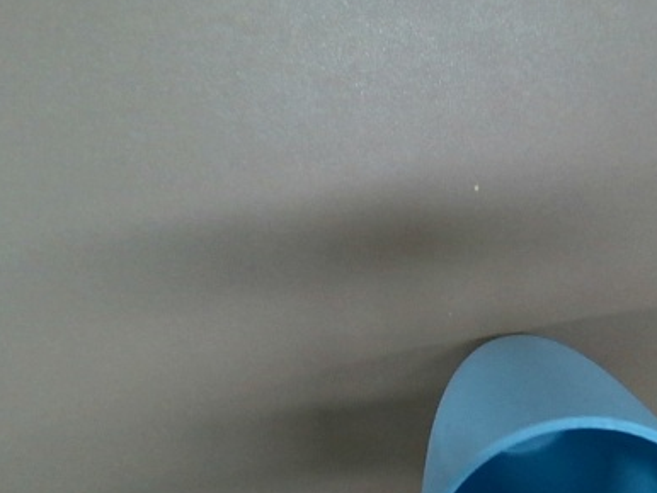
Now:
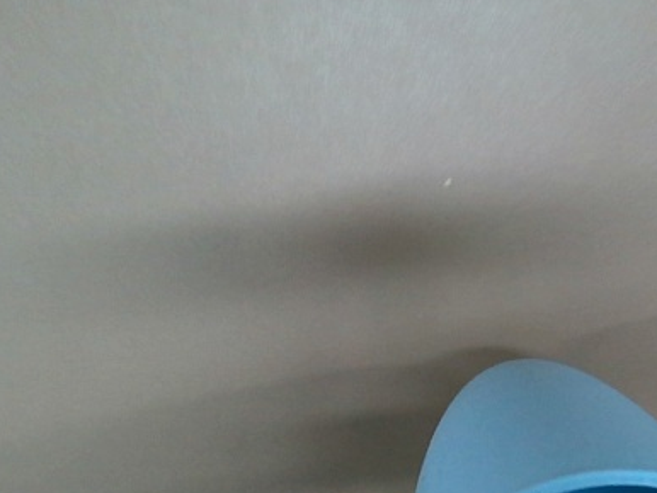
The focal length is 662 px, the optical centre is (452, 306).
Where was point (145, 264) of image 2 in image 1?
[190, 267]
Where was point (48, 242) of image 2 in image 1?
[99, 247]
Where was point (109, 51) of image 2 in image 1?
[159, 68]
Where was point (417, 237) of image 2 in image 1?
[447, 240]
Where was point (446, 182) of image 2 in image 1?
[475, 188]
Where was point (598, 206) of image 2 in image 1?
[617, 210]
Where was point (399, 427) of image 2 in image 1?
[428, 420]
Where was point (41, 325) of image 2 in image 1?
[92, 325]
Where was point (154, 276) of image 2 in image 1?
[198, 278]
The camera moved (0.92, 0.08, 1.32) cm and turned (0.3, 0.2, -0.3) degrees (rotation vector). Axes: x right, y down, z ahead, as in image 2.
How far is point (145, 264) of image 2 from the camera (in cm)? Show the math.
Match in image 1: (190, 267)
Lens distortion: small
Corrected for the turn = (190, 267) rotated by (-0.3, -0.2, 0.3) degrees = (188, 269)
Parallax in x = 188 - 145 = 43 px
Pixels from centre = 188 - 452 = -264 px
Depth = (focal length × move right - pixels from centre × move ahead) / parallax = (662 × 0.92 - (-264) × 1.32) / 43 = (609.04 - (-348.48)) / 43 = 957.52 / 43 = 22.3 cm
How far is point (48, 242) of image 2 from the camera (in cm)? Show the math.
Match in image 1: (99, 247)
Lens distortion: small
Corrected for the turn = (99, 247) rotated by (-0.3, -0.2, 0.3) degrees = (96, 249)
Parallax in x = 96 - 48 = 48 px
Pixels from centre = 96 - 452 = -356 px
Depth = (focal length × move right - pixels from centre × move ahead) / parallax = (662 × 0.92 - (-356) × 1.32) / 48 = (609.04 - (-469.92)) / 48 = 1078.96 / 48 = 22.5 cm
